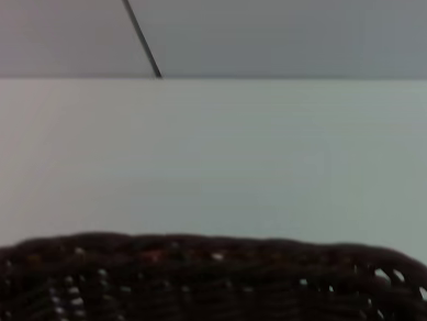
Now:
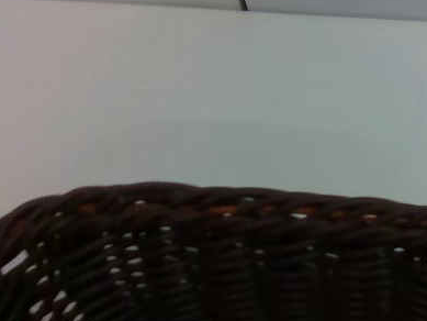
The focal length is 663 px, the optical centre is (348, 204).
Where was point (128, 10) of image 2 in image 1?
[50, 84]
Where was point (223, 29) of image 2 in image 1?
[139, 94]
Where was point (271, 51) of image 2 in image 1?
[185, 111]
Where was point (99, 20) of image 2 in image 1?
[23, 96]
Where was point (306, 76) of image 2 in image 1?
[218, 131]
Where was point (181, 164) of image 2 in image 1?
[105, 221]
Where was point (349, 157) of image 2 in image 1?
[260, 201]
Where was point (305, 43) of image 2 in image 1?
[216, 101]
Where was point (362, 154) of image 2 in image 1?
[272, 197]
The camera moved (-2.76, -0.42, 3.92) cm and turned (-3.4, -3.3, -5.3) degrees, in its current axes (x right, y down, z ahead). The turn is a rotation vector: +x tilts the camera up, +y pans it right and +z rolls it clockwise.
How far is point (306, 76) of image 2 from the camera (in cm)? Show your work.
In image 1: (218, 131)
Lens distortion: small
Without the rotation = (218, 131) rotated by (3.4, 3.3, 5.3) degrees = (265, 82)
Shift in x = 265 - 306 = -41 px
Pixels from centre = 265 - 348 = -83 px
Depth = (focal length * move right - pixels from centre * move ahead) / shift = (663 * (-2.76) - (-83) * 3.92) / (-41) = (-1829.88 - (-325.36)) / (-41) = -1504.52 / (-41) = 36.7 cm
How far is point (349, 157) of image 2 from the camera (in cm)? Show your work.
In image 1: (260, 201)
Lens distortion: small
Without the rotation = (260, 201) rotated by (3.4, 3.3, 5.3) degrees = (301, 155)
Shift in x = 301 - 349 = -48 px
Pixels from centre = 301 - 348 = -47 px
Depth = (focal length * move right - pixels from centre * move ahead) / shift = (663 * (-2.76) - (-47) * 3.92) / (-48) = (-1829.88 - (-184.24)) / (-48) = -1645.64 / (-48) = 34.3 cm
